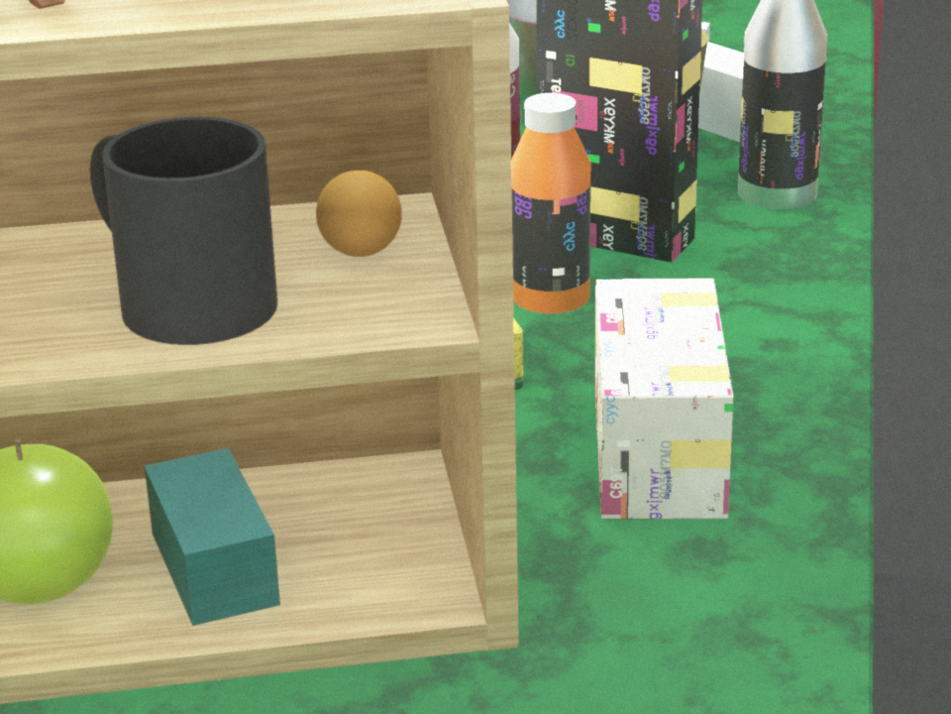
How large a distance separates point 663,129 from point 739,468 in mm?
266

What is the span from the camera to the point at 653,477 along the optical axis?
103.8 centimetres

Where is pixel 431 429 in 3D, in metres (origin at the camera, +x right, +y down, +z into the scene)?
(-0.023, 0.038, 1.080)

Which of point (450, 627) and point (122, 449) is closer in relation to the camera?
point (450, 627)

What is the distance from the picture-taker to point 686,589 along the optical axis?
997mm

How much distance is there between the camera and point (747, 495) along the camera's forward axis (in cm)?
106.9

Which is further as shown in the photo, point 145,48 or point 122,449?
point 122,449

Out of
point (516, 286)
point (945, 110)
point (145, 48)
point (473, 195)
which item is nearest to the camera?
point (145, 48)

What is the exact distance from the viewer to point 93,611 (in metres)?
0.967

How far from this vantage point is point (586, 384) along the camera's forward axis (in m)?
1.174

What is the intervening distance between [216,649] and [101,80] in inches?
10.64

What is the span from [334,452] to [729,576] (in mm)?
219

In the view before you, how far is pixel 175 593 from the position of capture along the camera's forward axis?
3.208 ft

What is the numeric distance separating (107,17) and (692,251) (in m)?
0.591

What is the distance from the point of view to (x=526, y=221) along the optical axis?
48.28 inches

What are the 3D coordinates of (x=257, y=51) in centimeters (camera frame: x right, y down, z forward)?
(-8.5, -12.0, 80.1)

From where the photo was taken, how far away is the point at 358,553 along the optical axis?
3.292 ft
